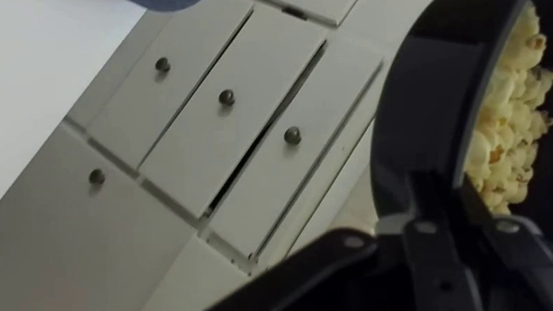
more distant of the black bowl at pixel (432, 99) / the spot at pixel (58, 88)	spot at pixel (58, 88)
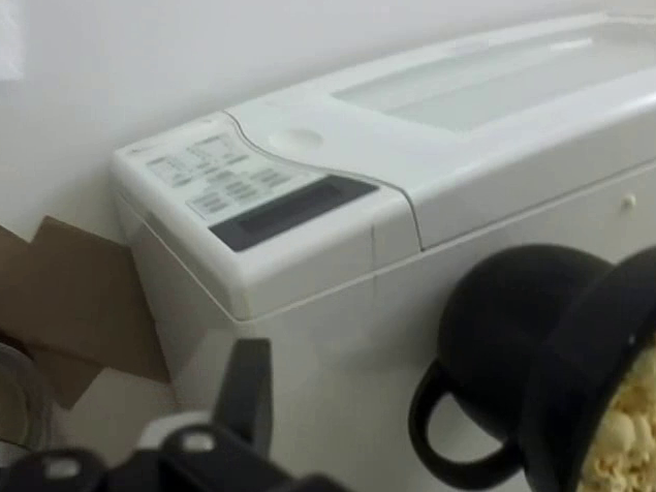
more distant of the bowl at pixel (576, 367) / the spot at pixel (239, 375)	bowl at pixel (576, 367)
